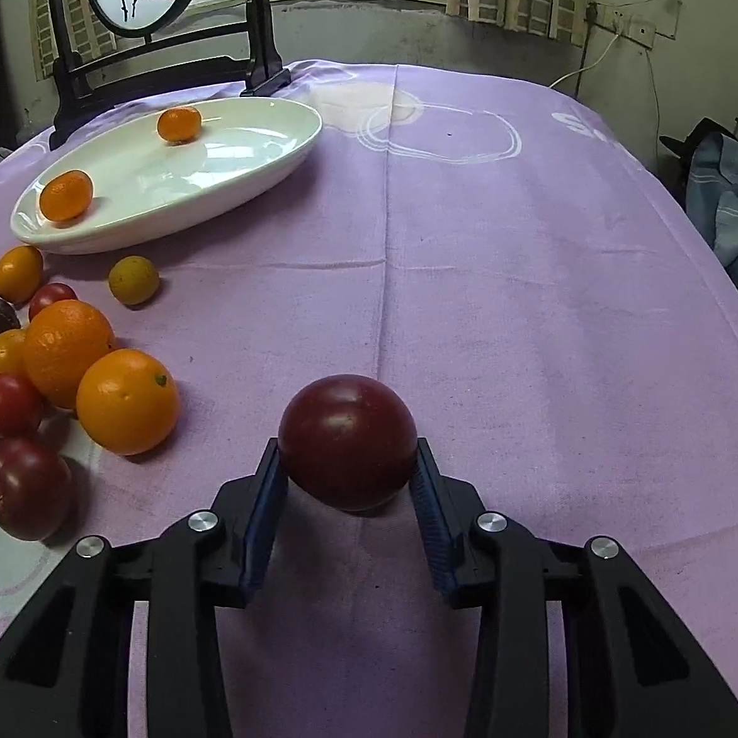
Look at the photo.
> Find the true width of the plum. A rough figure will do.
roughly 4 cm
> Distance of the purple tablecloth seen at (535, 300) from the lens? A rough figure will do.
roughly 17 cm
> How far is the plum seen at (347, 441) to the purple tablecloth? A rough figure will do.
roughly 13 cm
